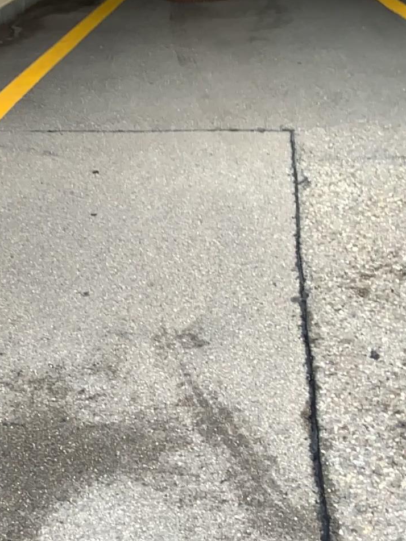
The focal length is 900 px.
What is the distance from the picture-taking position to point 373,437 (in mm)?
2375

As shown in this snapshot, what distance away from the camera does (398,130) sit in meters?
4.38

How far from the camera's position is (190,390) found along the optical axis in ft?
8.43

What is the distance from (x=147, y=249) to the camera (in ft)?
11.0

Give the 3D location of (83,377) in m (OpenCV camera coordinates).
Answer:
(-0.35, 0.32, 2.64)

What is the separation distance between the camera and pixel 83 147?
4.29 metres

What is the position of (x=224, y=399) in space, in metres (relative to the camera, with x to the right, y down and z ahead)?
(0.06, 0.36, 2.53)

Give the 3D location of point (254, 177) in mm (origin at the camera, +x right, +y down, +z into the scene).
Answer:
(217, -399, 3956)

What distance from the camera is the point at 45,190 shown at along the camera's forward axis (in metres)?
3.87

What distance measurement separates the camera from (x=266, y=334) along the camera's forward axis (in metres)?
2.83

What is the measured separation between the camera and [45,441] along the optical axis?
7.75 feet

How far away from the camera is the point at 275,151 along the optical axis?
4216mm
